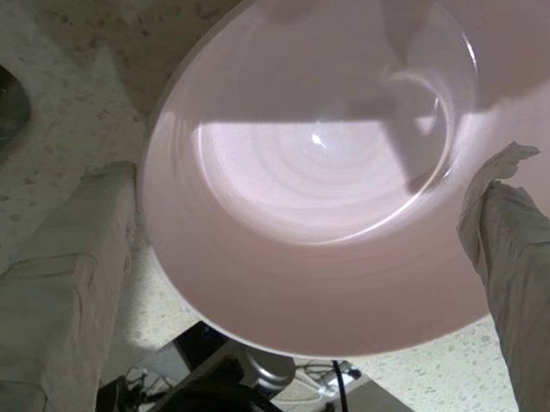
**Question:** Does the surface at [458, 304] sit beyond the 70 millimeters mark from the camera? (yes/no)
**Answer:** Yes.

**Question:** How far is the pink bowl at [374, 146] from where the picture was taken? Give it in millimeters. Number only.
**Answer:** 171

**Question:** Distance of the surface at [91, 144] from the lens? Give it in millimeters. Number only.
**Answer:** 163

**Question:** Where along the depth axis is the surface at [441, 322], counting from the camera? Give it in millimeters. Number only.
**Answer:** 165

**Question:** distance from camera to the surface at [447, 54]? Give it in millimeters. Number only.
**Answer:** 155

